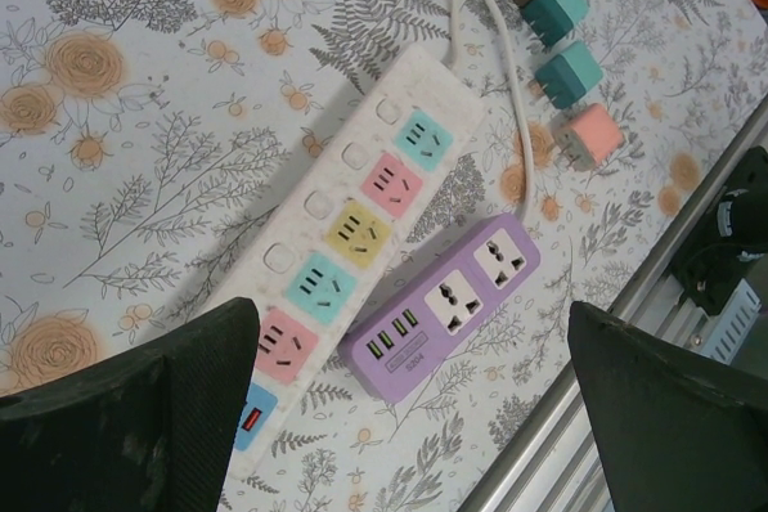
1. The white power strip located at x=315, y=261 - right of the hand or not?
No.
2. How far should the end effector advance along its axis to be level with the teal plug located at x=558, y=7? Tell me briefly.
I'd say 34.8 cm.
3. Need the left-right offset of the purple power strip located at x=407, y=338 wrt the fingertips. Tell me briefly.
Around 0.2 cm to the left.
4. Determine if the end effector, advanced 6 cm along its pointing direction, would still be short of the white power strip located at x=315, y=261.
Yes.
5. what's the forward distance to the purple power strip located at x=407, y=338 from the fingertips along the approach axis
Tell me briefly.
It's 8.3 cm.
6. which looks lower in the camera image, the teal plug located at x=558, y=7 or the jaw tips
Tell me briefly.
The jaw tips are lower in the camera image.
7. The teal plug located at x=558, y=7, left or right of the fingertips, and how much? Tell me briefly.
Looks like 12.3 cm to the right.
